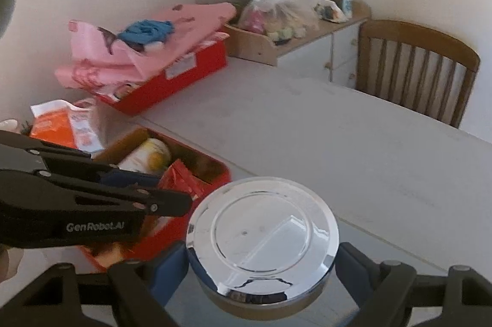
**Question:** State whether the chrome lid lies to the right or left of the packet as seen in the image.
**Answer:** right

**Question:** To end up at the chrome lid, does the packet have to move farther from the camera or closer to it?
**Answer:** closer

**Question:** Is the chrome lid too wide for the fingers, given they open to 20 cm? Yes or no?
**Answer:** no

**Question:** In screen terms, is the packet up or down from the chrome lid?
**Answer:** up

